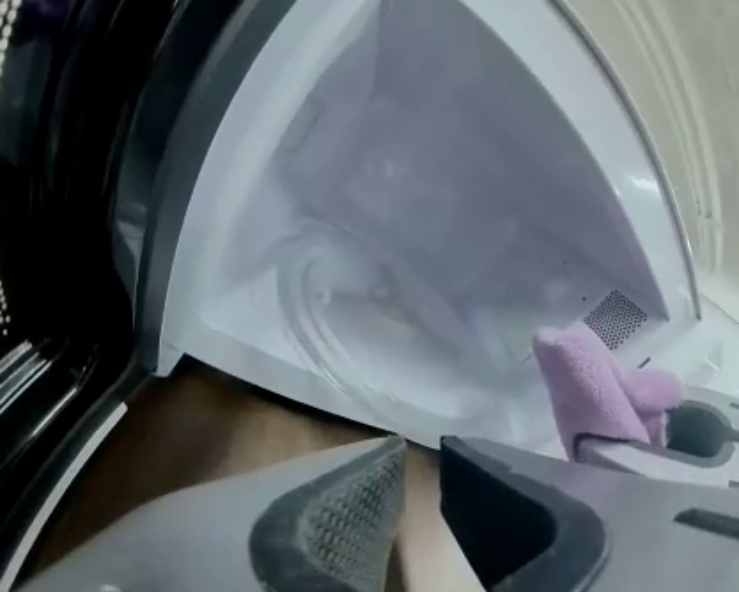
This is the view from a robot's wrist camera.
camera range to the cloth at <587, 385> (cm): 10
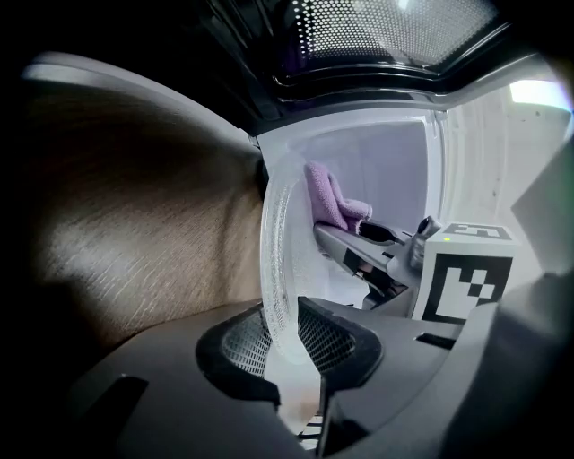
camera range to the surface at <221, 287> (cm): 8
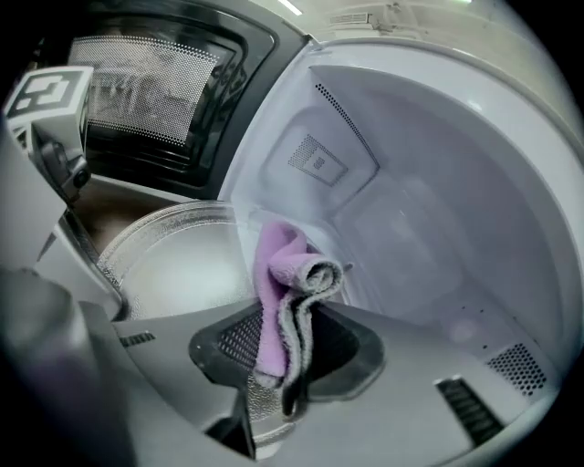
camera range to the surface at <358, 298> (cm): 23
